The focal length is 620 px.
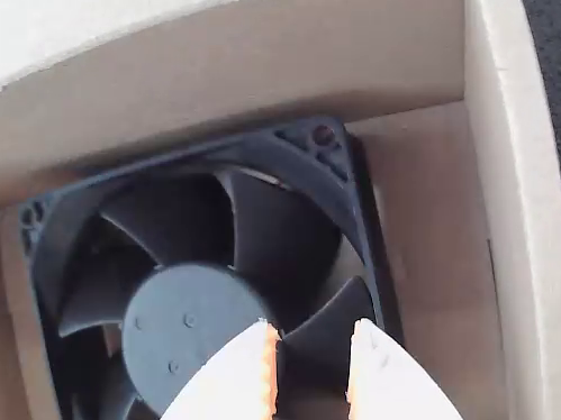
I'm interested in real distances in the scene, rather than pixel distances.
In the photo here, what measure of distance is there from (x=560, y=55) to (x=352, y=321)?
9.3 cm

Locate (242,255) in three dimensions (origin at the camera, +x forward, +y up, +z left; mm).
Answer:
(147, -11, 9)

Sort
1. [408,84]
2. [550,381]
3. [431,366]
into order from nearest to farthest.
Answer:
[550,381]
[408,84]
[431,366]

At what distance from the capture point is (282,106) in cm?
14.5

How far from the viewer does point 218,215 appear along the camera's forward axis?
0.513 ft

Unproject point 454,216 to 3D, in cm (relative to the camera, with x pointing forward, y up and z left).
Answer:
(16.0, -0.1, -4.6)

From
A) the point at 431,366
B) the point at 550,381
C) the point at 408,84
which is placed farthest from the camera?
the point at 431,366

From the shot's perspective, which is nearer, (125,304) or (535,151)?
(535,151)

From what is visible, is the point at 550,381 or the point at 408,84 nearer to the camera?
the point at 550,381

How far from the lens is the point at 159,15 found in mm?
87

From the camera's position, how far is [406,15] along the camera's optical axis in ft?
0.316

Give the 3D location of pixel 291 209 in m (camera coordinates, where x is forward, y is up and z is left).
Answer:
(0.148, 0.000, -0.003)

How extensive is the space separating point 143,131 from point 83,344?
66 millimetres

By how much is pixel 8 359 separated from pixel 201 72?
13.8 cm

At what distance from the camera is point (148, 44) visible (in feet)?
0.311

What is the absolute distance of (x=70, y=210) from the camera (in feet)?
0.514

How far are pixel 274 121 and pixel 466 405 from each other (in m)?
0.092

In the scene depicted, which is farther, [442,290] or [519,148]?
[442,290]

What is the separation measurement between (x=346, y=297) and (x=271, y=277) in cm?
1.9

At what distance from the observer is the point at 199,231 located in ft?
0.507

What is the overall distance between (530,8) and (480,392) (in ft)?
0.359

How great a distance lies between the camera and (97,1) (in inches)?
3.51

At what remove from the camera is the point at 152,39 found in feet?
0.304
